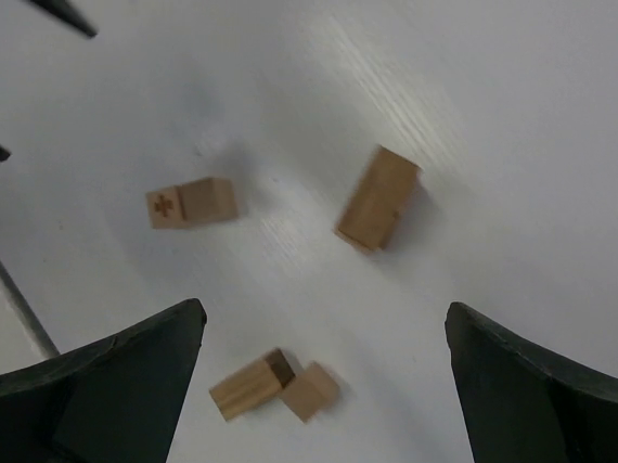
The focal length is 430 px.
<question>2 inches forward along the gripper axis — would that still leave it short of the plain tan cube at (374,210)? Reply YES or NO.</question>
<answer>YES</answer>
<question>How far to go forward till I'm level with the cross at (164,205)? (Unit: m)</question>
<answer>~0.166 meters</answer>
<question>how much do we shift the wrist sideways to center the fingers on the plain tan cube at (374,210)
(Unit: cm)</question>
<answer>2.8 centimeters to the right</answer>
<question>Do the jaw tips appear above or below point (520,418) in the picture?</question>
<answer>Above</answer>
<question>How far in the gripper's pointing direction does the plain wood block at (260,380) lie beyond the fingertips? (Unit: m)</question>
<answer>~0.056 meters</answer>
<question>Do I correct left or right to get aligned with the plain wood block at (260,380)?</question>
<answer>Left</answer>
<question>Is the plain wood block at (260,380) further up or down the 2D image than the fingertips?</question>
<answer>Down</answer>
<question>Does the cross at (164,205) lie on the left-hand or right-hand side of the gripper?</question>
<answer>Left</answer>
